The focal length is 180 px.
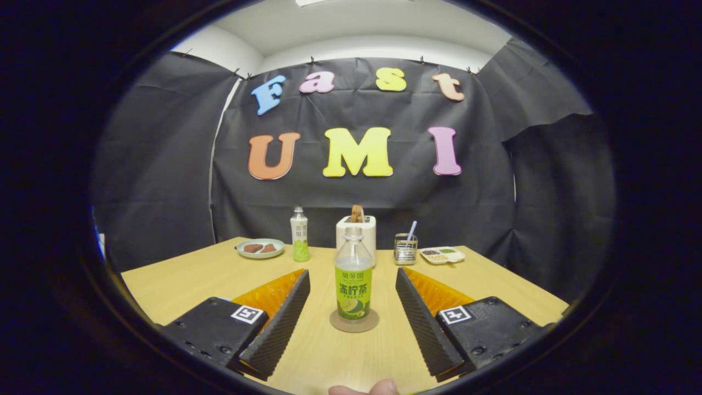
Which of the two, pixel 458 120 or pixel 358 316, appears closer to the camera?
pixel 358 316

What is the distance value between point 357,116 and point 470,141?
2.009 feet

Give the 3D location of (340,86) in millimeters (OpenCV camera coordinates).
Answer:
(-90, -759, 807)

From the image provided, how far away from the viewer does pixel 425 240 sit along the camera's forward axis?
78.4 centimetres

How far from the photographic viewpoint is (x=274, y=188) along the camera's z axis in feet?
2.753

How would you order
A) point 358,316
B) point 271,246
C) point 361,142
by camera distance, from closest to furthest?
point 358,316 < point 271,246 < point 361,142

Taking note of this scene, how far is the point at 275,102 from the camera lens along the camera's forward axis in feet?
2.756

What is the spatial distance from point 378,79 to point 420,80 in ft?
0.868

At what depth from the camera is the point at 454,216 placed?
75.9 cm

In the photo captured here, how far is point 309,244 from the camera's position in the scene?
32.60 inches

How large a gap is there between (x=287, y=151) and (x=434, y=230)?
862 millimetres

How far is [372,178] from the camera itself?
807 mm

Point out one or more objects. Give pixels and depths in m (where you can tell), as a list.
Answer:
- round brown coaster [339, 325]: 0.248 m
- small white tray [442, 254]: 0.583 m
- wooden table [181, 280]
- white toaster [367, 230]: 0.518 m
- wire holder [406, 249]
- clear bottle [354, 280]

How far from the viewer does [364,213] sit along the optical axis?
813 millimetres

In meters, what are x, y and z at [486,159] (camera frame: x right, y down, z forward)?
(0.674, -0.245, 0.704)

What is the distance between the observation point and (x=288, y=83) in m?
0.833

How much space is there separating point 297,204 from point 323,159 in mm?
278

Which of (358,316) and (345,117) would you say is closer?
(358,316)
